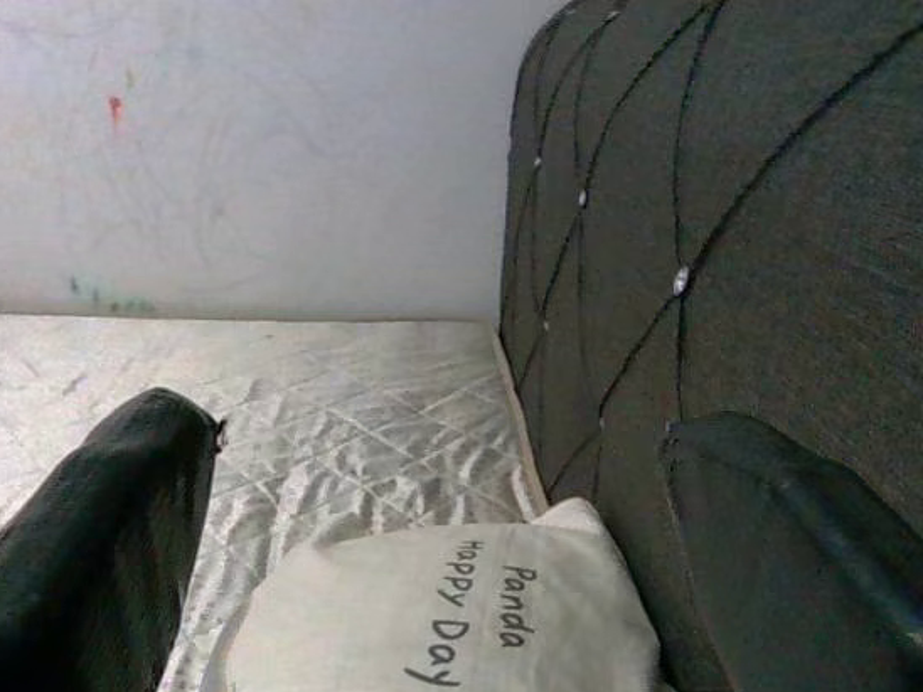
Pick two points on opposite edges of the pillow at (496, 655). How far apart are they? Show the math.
Real span ≈ 30.1 cm
Endpoints: (214, 655), (657, 655)
Span in the image = 657 - 214 = 443 px
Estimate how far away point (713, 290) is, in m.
0.396
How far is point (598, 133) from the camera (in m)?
0.626
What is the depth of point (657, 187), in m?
0.486
